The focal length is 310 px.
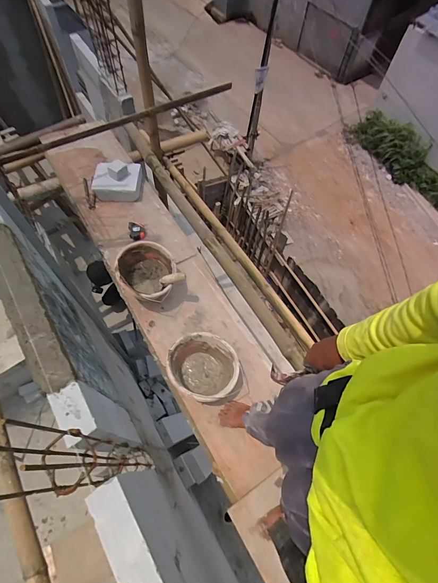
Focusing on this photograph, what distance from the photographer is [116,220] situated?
1.570 metres

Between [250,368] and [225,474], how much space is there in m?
0.383

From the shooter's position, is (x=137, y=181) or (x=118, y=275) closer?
(x=118, y=275)

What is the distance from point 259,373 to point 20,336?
82.4cm

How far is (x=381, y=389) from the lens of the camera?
0.305m

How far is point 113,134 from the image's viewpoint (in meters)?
1.920

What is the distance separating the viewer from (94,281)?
2.724 meters

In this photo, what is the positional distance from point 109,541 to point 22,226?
1.161 m

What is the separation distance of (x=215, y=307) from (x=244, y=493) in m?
0.711

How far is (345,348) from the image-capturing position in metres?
0.487

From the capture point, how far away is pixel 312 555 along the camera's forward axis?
0.912 ft

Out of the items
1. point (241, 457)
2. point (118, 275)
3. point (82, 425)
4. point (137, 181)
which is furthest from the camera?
point (137, 181)

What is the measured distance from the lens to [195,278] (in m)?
1.431

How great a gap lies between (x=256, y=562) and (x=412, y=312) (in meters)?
1.051

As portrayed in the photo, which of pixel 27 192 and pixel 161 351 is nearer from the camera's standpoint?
pixel 161 351

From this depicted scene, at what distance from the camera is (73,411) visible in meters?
0.739

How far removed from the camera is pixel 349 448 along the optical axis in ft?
0.896

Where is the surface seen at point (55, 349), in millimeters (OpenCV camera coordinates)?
(-431, 154, 815)

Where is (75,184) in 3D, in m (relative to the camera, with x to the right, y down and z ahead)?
(-0.788, -0.585, 1.701)

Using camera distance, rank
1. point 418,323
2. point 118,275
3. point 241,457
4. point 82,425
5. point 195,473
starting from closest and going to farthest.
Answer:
point 418,323 < point 82,425 < point 241,457 < point 118,275 < point 195,473

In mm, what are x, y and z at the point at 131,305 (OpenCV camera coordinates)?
(-377, 63, 1339)

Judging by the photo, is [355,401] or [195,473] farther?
[195,473]

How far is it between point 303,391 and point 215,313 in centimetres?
90.2
